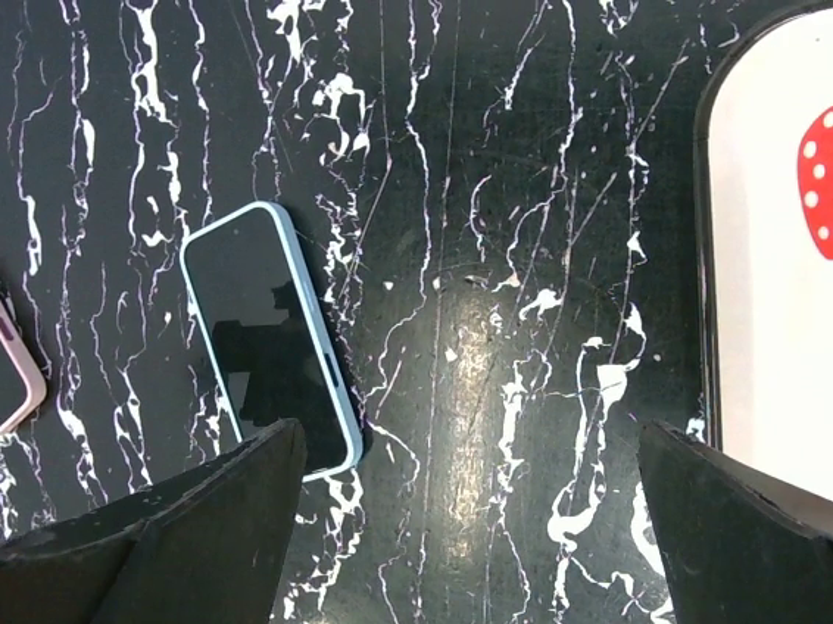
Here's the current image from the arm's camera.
Relative to my fingers, the phone near 250,290 is on my left.
To be level with the phone near 250,290, the gripper must still advance 15.1 centimetres.
